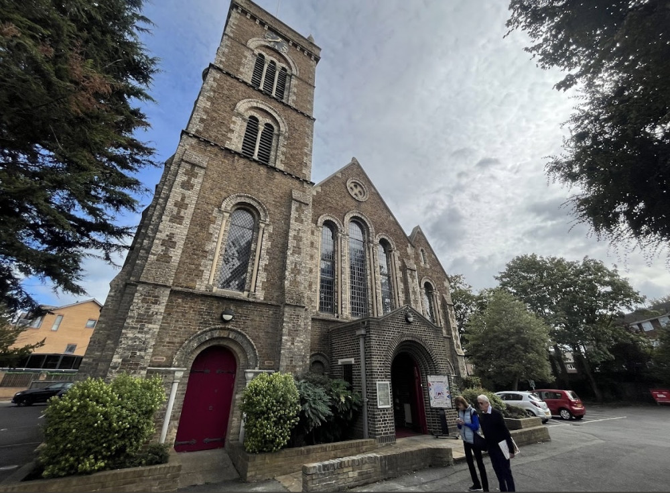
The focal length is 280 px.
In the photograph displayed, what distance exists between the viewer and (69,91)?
6023 mm

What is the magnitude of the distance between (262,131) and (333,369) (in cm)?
1131

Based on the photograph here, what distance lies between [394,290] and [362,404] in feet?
24.8

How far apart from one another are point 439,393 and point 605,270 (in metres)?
32.0

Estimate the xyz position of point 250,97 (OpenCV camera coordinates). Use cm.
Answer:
(-417, -732, 1364)

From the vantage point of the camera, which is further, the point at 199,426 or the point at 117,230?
the point at 117,230

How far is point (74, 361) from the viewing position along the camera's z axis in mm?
32531

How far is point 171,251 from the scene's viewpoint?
349 inches

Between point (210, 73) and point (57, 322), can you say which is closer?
point (210, 73)

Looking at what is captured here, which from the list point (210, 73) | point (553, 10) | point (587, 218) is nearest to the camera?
point (553, 10)

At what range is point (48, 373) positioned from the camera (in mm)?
25328

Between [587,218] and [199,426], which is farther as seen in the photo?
[587,218]

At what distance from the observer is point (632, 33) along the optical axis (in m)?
6.03

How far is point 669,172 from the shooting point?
7547mm

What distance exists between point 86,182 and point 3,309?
1713 centimetres

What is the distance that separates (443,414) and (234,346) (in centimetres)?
769

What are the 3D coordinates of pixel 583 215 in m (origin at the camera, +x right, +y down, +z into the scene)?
(8.68, -1.08, 9.69)

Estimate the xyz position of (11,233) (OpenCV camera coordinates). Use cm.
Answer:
(-764, -30, 655)

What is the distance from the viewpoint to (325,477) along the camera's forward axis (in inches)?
217

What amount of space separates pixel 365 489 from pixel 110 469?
16.3ft

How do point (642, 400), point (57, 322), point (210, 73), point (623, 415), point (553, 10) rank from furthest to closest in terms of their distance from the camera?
1. point (57, 322)
2. point (642, 400)
3. point (623, 415)
4. point (210, 73)
5. point (553, 10)

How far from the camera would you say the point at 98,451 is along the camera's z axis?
5164mm

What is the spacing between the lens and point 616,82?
25.2 feet
